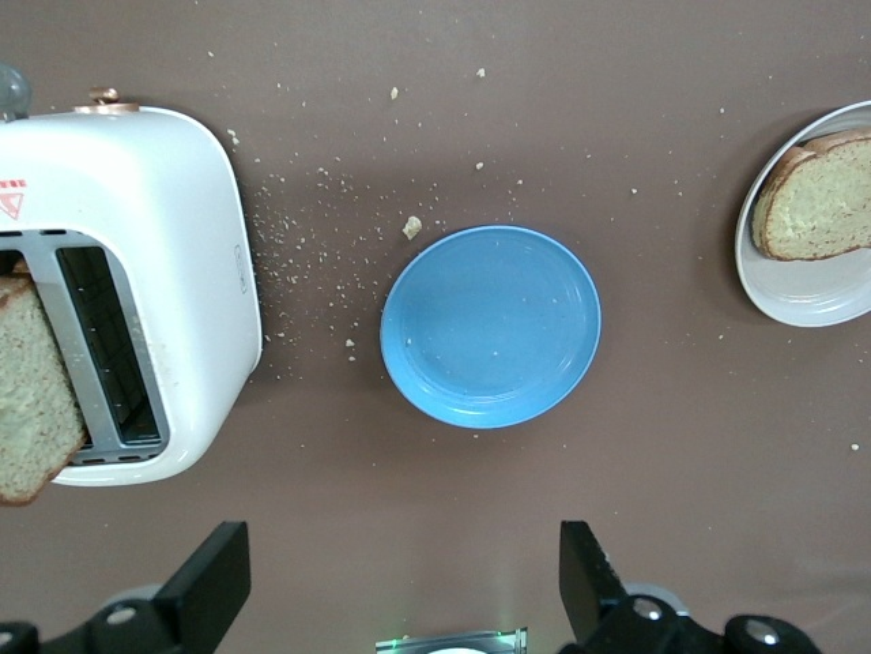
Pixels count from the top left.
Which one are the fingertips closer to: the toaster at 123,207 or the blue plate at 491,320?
the toaster
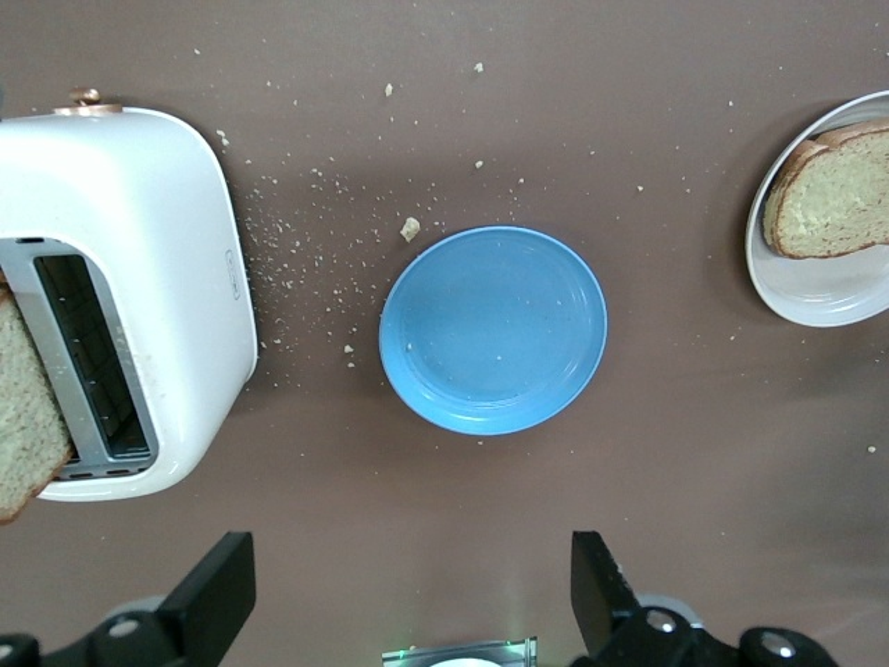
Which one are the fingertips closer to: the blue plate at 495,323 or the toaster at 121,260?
the toaster
